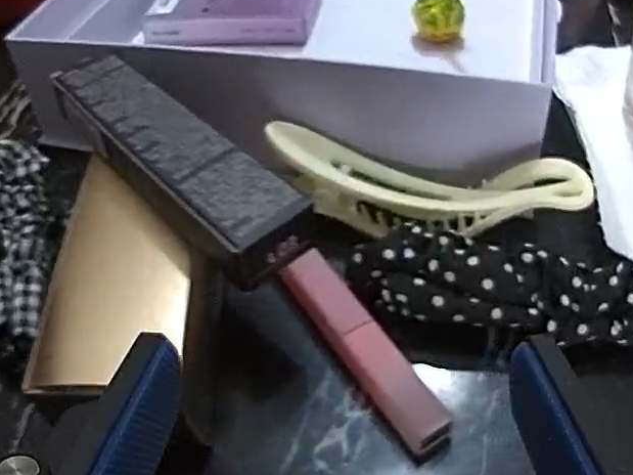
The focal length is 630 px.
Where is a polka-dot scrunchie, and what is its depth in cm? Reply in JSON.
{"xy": [423, 273], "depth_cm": 18.5}
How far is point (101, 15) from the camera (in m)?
0.299
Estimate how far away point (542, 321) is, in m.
0.176
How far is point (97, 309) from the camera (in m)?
0.162
